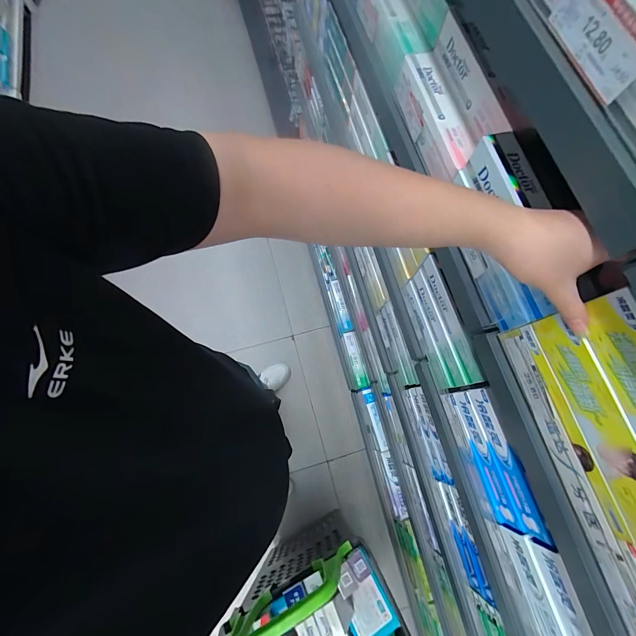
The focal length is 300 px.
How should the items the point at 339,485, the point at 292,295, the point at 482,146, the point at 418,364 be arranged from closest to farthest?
the point at 482,146
the point at 418,364
the point at 339,485
the point at 292,295

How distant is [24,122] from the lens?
0.187m

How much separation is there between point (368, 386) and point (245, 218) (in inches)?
38.73

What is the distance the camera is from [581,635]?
1.344 feet

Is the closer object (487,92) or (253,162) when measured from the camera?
(253,162)

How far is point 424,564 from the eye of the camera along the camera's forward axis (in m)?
0.966

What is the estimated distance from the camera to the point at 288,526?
47.57 inches

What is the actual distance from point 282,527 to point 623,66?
1.458 metres

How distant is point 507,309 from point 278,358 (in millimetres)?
1176

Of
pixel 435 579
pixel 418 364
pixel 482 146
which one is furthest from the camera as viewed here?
pixel 435 579

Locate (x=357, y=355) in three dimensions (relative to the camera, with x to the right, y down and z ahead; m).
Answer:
(0.158, 0.147, 1.205)

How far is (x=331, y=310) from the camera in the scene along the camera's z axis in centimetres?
132.0

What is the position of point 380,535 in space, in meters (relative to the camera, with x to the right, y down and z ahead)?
(0.259, 0.899, 1.262)

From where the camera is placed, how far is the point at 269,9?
56.12 inches

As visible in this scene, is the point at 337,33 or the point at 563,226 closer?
the point at 563,226

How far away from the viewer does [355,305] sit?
3.767 ft

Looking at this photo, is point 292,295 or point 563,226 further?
point 292,295

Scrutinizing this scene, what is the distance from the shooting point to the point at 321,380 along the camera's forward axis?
1.429 m

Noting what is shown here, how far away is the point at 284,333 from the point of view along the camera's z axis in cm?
148.5

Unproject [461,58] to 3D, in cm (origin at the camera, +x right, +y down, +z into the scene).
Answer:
(20.5, -37.1, 43.6)

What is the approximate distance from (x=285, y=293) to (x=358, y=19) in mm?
1053

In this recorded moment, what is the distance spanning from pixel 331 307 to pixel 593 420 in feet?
3.433
